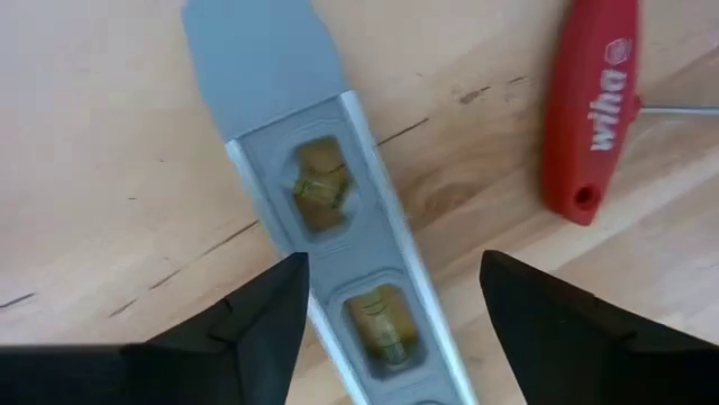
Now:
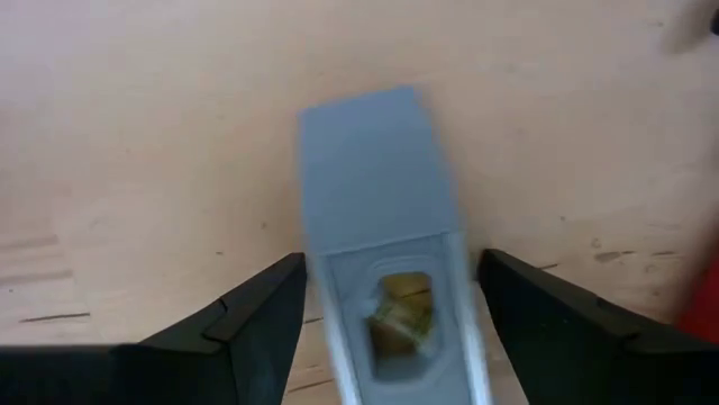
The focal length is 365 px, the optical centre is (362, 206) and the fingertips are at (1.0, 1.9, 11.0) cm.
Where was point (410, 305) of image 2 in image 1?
[330, 181]
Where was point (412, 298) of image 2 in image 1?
[332, 174]
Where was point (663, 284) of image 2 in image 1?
[524, 107]
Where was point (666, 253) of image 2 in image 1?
[517, 79]
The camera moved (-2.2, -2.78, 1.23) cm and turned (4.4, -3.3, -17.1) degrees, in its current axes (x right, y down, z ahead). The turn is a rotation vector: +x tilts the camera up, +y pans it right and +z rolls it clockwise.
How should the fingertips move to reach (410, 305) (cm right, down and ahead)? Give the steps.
Match in image 1: (330, 181)
Lens distortion: small
With the camera's turn undone = (330, 181) rotated by (-4.4, 3.3, 17.1) degrees = (355, 204)
Parallax in y = 204 - 305 = -101 px
Pixels from centre = 204 - 206 = -2 px
Depth = (focal length * move down - pixels from centre * move ahead) / parallax = (365 * (-2.78) - (-2) * 1.23) / (-101) = (-1014.7 - (-2.46)) / (-101) = -1012.24 / (-101) = 10.0 cm
Right of the camera = (x - centre x) * depth / focal length = (410 - 362) * 10.0 / 365 = 1.3 cm
Down from the camera = (y - centre y) * depth / focal length = (305 - 206) * 10.0 / 365 = 2.7 cm
Offset = (right, down, depth) - fingertips = (1.3, 2.7, 10.0) - (1.0, 1.9, 11.0) = (0.3, 0.8, -1.0) cm
Between the fingers? yes
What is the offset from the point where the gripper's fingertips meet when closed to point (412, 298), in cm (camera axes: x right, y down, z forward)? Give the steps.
Match in image 1: (332, 174)
Lens distortion: small
With the camera's turn undone = (332, 174) rotated by (-4.4, 3.3, 17.1) degrees = (359, 198)
Parallax in y = 198 - 298 = -100 px
Pixels from centre = 198 - 206 = -8 px
Depth = (focal length * move down - pixels from centre * move ahead) / parallax = (365 * (-2.78) - (-8) * 1.23) / (-100) = (-1014.7 - (-9.84)) / (-100) = -1004.86 / (-100) = 10.0 cm
Right of the camera = (x - centre x) * depth / focal length = (412 - 362) * 10.0 / 365 = 1.4 cm
Down from the camera = (y - centre y) * depth / focal length = (298 - 206) * 10.0 / 365 = 2.5 cm
Offset = (right, down, depth) - fingertips = (1.4, 2.5, 10.0) - (1.0, 1.9, 11.0) = (0.4, 0.6, -1.0) cm
Between the fingers? yes
